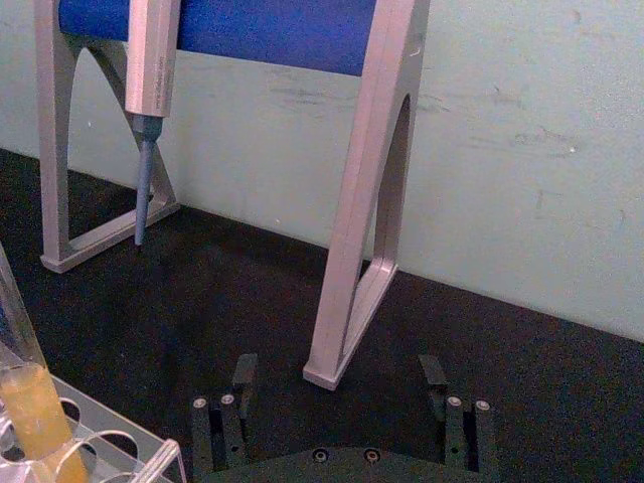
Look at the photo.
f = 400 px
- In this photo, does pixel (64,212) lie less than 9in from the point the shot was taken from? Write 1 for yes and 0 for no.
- 0
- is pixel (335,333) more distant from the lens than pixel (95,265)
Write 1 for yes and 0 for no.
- 0
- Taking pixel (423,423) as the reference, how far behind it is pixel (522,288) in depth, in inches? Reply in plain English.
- 4.2in more distance.
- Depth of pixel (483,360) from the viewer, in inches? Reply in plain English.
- About 12.4in.
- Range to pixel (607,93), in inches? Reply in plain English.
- That's 11.2in.
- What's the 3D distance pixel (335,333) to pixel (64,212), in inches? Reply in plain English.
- I get 10.8in.
